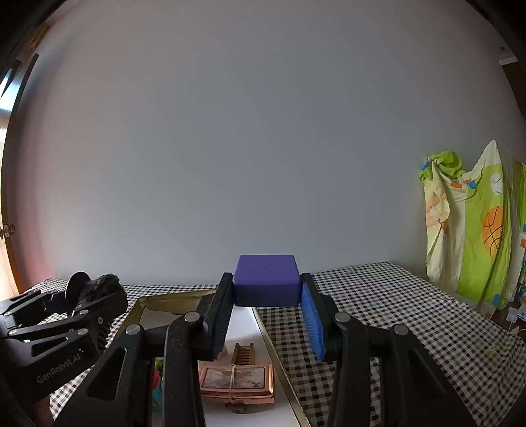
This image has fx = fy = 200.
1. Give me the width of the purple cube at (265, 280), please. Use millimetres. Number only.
38
